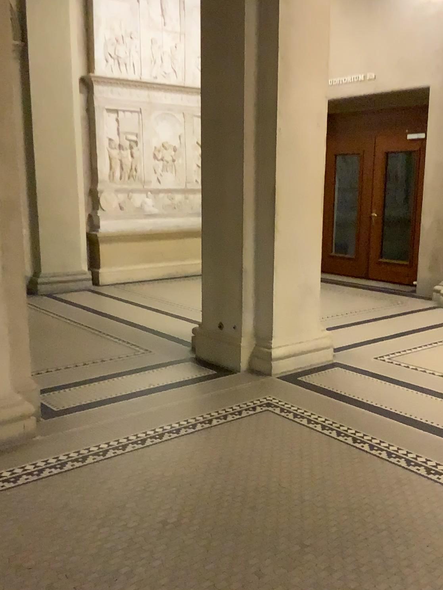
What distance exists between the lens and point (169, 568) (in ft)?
8.11

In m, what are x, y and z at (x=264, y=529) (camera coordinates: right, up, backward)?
(0.19, -1.03, -2.76)

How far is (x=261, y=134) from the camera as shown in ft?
15.8

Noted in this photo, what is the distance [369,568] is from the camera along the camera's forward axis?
246 centimetres

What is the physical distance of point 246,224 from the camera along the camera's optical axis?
492cm

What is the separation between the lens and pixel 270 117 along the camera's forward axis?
4795 millimetres

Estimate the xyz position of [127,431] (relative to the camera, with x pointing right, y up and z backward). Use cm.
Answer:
(-56, -83, -381)

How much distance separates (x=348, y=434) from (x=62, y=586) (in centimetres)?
199

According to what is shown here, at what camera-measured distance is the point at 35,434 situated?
377cm

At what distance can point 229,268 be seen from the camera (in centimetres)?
498

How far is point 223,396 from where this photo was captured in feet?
14.5

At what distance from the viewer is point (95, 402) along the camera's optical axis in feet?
14.1

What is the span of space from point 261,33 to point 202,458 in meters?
3.11

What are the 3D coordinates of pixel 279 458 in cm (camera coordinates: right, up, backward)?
(32, -91, -348)

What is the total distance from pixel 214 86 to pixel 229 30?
1.37ft

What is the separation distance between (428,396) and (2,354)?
2.85 m
